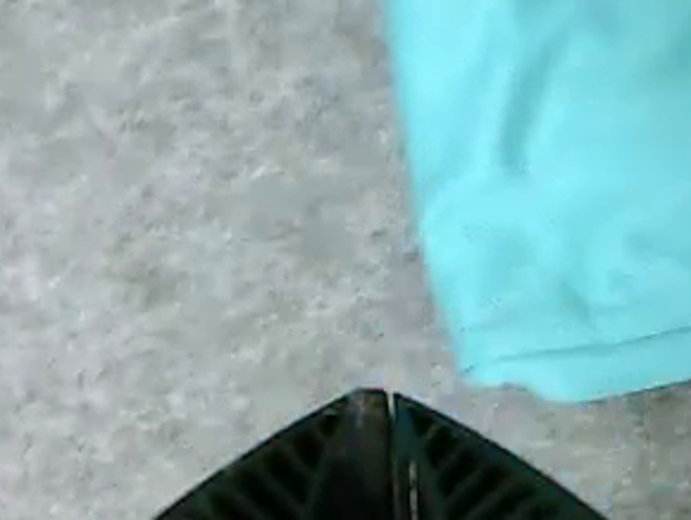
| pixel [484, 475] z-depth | 115 millimetres |
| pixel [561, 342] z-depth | 214 millimetres |
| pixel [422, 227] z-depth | 219 millimetres |
